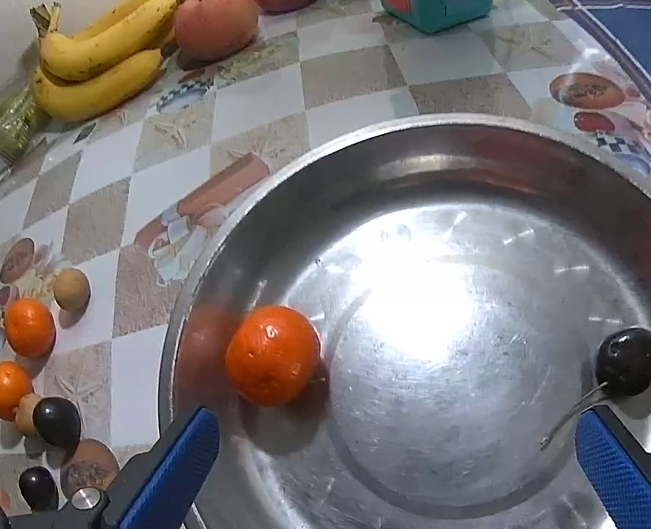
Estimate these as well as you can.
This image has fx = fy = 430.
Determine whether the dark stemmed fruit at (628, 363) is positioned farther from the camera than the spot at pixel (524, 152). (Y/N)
N
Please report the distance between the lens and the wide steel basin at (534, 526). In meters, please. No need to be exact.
The camera is 0.12 m from the wide steel basin at (534, 526).
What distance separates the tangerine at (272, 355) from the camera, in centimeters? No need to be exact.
Looks like 15 cm.
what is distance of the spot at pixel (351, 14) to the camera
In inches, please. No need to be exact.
Looks like 13 in.
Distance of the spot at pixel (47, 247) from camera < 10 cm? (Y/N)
N
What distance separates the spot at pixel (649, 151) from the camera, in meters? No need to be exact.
Estimated at 0.18 m.
